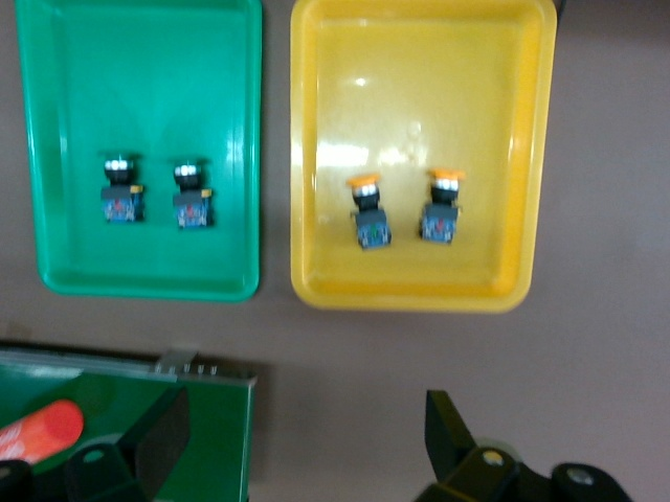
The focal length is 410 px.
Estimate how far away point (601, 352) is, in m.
0.482
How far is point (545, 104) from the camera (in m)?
0.415
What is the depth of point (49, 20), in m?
0.431
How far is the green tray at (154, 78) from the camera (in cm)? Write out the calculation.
Physical size ≈ 25.2 cm
Edges: (28, 150), (259, 150)
Size in pixels = 259 − 28 = 231 px
Distance from the camera = focal length × physical size / size in pixels = 410 × 25.2 / 231 = 44.7 cm
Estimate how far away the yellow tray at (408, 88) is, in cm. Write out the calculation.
Physical size ≈ 26.6 cm
Edges: (291, 155), (542, 155)
Size in pixels = 542 − 291 = 251 px
Distance from the camera = focal length × physical size / size in pixels = 410 × 26.6 / 251 = 43.5 cm
